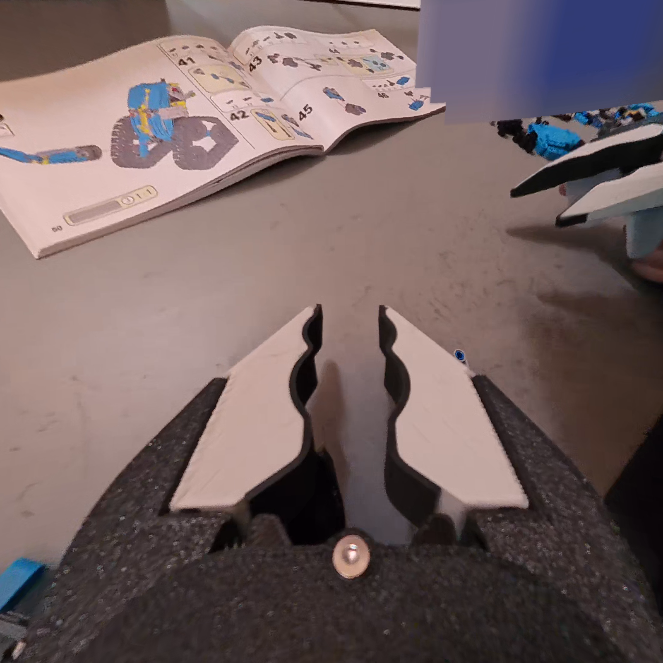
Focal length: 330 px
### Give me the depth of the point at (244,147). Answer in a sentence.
The point at (244,147) sits about 0.219 metres away.

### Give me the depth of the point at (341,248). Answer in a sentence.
The point at (341,248) sits about 0.216 metres away.

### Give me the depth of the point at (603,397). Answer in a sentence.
The point at (603,397) sits about 0.200 metres away.

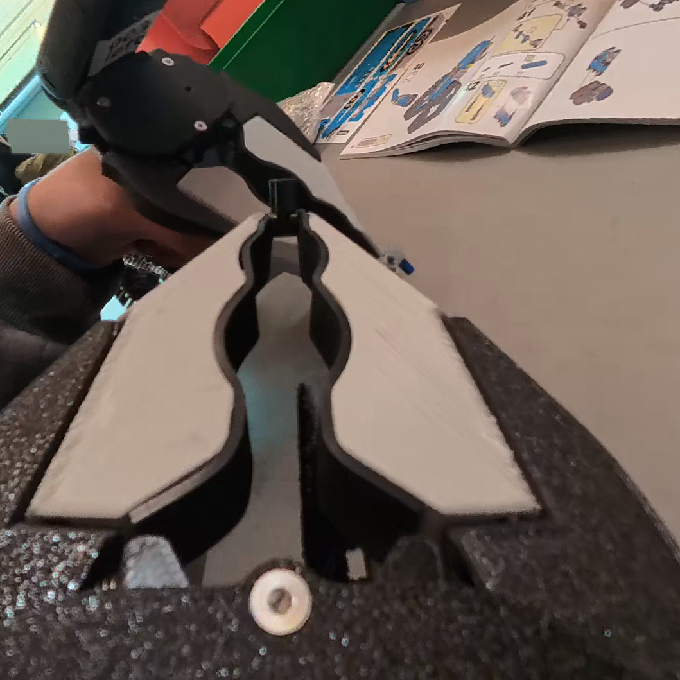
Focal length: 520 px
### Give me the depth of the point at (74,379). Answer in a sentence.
The point at (74,379) sits about 0.080 metres away.

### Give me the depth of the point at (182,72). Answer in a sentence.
The point at (182,72) sits about 0.233 metres away.

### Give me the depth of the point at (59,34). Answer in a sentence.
The point at (59,34) sits about 0.188 metres away.

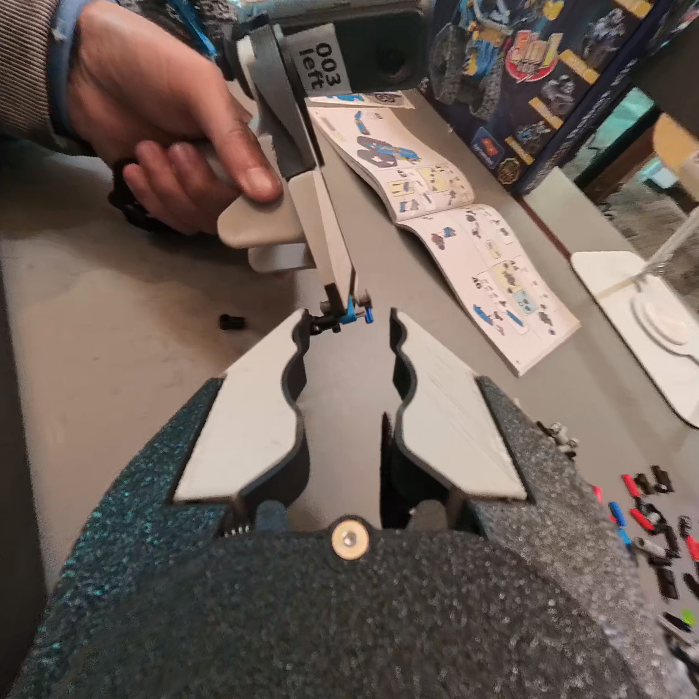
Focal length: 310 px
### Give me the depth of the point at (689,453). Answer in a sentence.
The point at (689,453) sits about 0.280 metres away.

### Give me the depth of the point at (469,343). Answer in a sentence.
The point at (469,343) sits about 0.260 metres away.

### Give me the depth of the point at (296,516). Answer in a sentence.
The point at (296,516) sits about 0.165 metres away.

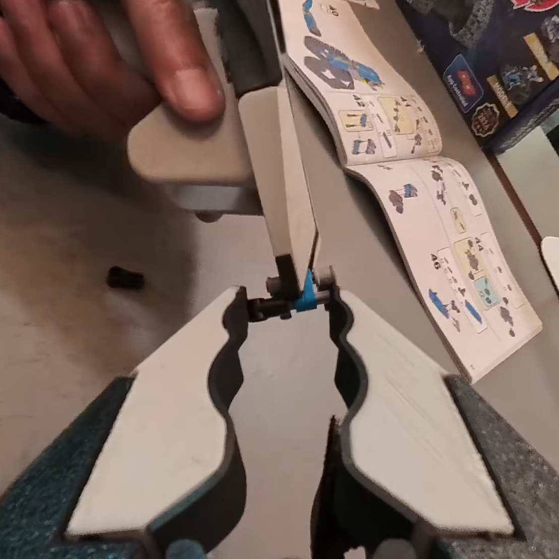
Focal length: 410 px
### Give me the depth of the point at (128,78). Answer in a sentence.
The point at (128,78) sits about 0.166 metres away.

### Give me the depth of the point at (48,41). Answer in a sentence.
The point at (48,41) sits about 0.164 metres away.

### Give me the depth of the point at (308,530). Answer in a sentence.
The point at (308,530) sits about 0.177 metres away.

